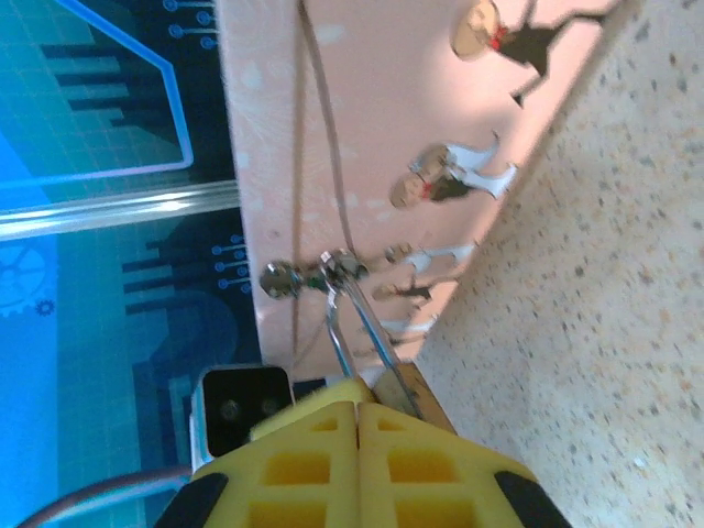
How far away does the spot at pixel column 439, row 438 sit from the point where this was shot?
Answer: 0.074 meters from the camera.
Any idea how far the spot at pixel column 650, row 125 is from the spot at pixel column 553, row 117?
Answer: Roughly 0.035 meters in a straight line.
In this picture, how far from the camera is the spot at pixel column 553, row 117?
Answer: It's 0.142 meters away.
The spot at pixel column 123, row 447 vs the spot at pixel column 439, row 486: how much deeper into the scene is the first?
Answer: It's 0.589 meters deeper.
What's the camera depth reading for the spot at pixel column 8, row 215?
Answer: 0.766 meters.
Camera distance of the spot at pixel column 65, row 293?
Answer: Looks like 0.742 meters.
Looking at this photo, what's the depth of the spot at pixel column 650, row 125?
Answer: 0.112 meters.
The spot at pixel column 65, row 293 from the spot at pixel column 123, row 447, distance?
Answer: Around 0.290 meters.
